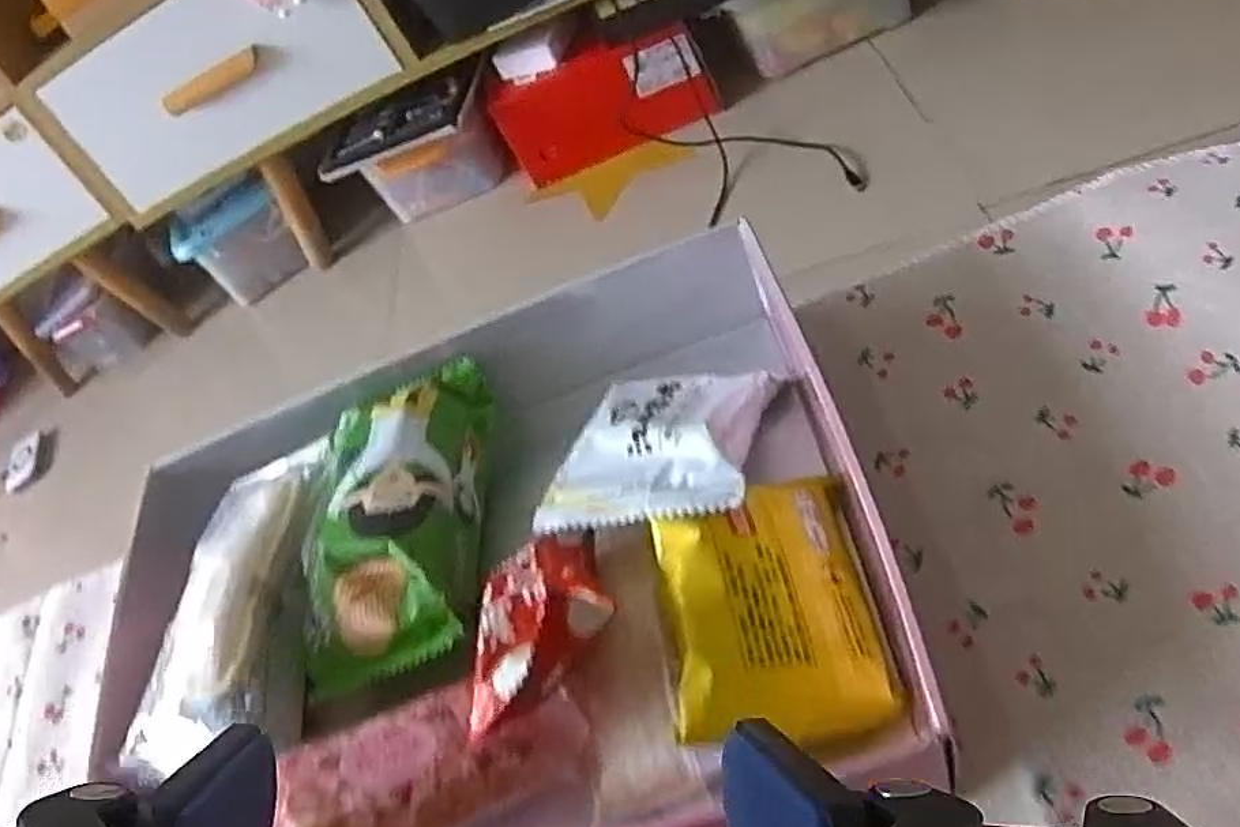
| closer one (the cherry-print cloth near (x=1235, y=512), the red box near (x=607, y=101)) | The cherry-print cloth. |
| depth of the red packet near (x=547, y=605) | 26.2 centimetres. |
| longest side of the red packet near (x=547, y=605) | 5.1 centimetres. |
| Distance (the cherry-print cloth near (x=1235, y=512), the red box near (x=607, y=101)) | 87.8 centimetres. |
